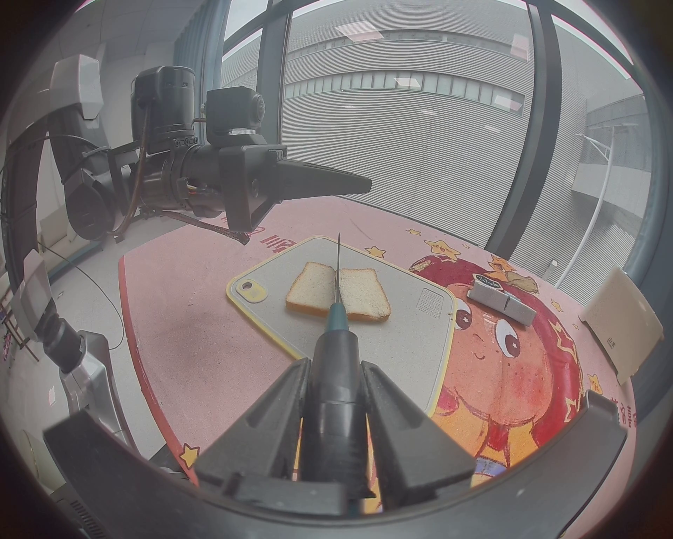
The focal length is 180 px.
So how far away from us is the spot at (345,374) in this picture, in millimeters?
74
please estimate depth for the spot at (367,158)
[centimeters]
86.1
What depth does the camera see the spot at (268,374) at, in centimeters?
13.8
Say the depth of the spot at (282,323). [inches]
7.0
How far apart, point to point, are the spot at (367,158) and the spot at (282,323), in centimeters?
96.4
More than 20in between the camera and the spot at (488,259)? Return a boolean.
false
